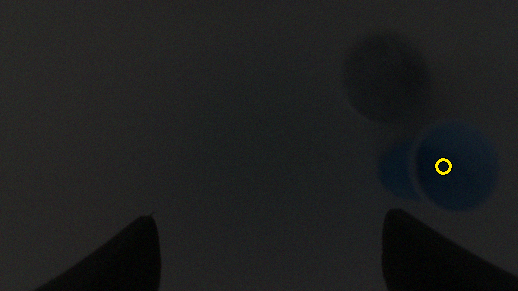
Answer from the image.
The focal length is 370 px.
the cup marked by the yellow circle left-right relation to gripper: right
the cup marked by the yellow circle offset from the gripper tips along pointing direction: 6.8 inches
